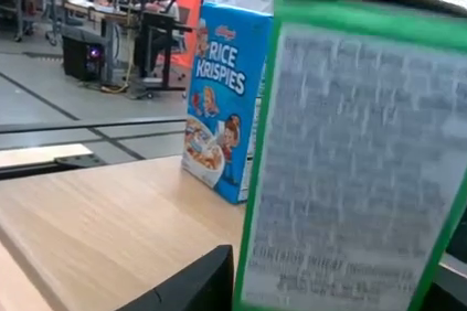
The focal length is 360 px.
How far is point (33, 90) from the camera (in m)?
3.546
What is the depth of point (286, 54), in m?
0.060
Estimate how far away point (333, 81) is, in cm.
6.1
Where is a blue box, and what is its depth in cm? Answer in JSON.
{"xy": [233, 28], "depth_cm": 22.3}
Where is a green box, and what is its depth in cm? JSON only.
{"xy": [392, 81], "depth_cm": 6.1}
